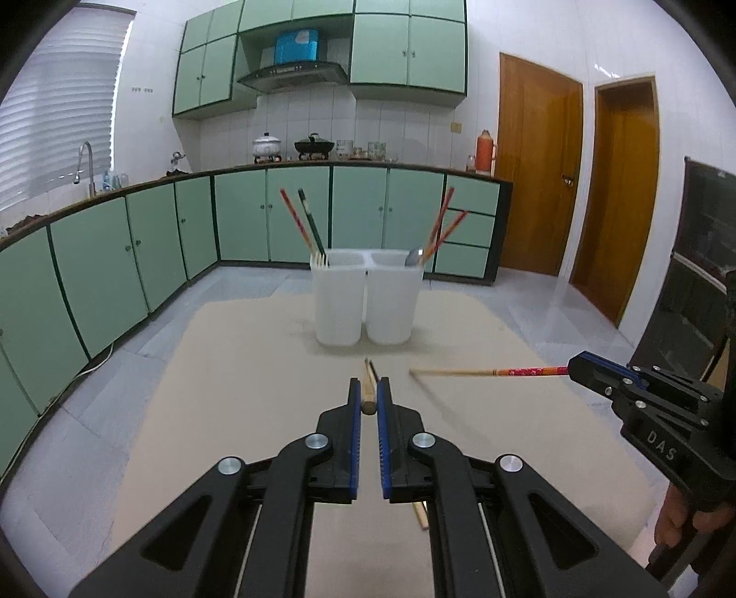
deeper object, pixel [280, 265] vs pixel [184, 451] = pixel [280, 265]
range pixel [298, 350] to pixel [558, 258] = 2.8 meters
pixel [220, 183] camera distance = 1.7 meters
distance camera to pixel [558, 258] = 2.2 meters
